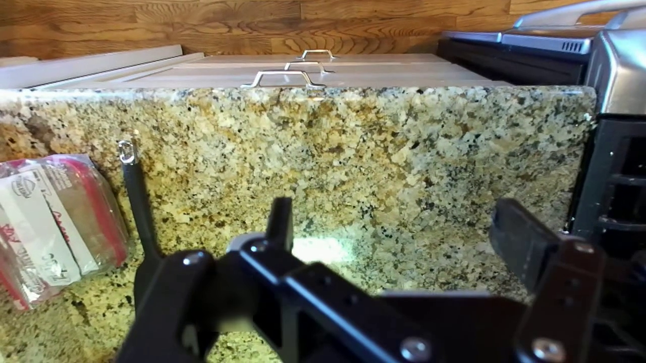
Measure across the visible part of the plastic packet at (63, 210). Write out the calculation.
Actual size ≈ 18.3 cm
Edges: (63, 155), (63, 288)
Size in pixels = 288 − 155 = 133 px
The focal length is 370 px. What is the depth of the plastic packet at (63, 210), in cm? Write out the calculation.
Distance = focal length × actual size / size in pixels = 370 × 18.3 / 133 = 50.9 cm
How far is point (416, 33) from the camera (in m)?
1.27
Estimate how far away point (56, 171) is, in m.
0.46
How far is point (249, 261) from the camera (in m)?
0.11
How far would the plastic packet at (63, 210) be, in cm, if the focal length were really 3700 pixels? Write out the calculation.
Distance = focal length × actual size / size in pixels = 3700 × 18.3 / 133 = 509.1 cm
